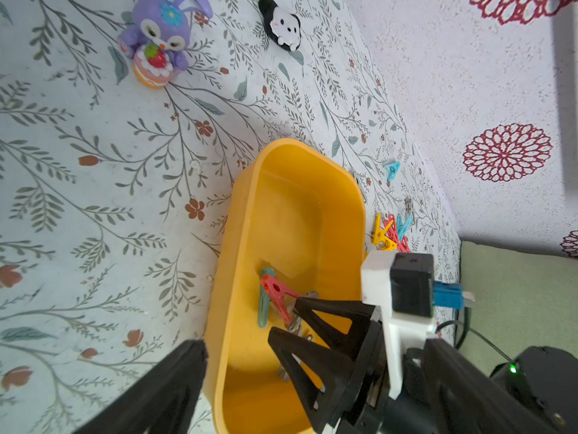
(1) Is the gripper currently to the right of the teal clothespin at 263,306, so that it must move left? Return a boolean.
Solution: true
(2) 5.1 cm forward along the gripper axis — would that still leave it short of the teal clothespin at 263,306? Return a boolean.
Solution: true
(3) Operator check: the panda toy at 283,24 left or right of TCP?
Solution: Left, no doubt.
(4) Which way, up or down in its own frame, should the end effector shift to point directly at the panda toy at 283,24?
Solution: In the end effector's frame, the vertical direction toward the panda toy at 283,24 is up.
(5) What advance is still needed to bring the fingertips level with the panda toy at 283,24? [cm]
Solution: 30.5 cm.
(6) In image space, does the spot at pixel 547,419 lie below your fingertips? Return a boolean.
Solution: True.
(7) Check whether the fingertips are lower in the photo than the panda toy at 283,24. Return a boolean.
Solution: True.
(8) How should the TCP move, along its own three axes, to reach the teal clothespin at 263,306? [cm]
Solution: Go 5.8 cm left, 10.5 cm down and 12.3 cm forward.
